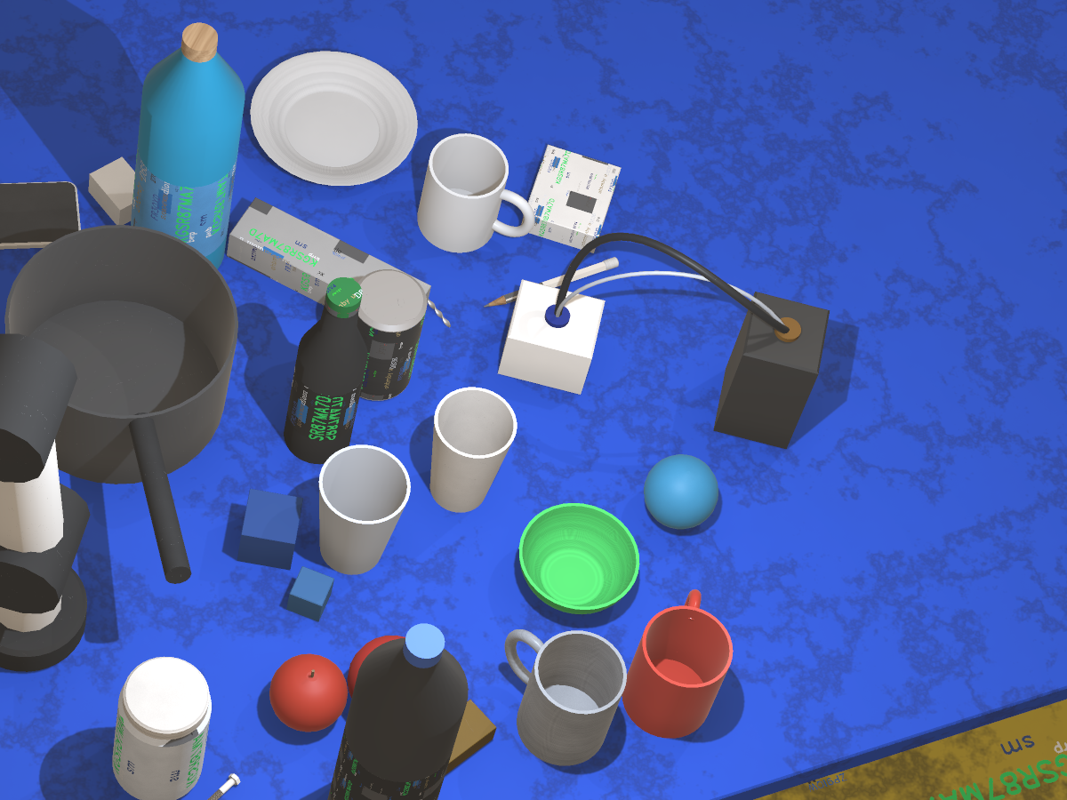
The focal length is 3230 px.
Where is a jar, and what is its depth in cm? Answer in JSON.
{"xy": [161, 729], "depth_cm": 256.9}
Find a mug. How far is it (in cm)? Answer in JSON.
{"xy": [567, 694], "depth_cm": 278.7}
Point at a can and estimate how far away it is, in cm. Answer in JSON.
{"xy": [389, 331], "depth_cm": 282.0}
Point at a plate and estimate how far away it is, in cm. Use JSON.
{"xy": [333, 118], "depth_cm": 307.7}
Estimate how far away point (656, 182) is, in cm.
310.1
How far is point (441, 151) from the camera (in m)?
2.989
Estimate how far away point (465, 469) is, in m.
2.794
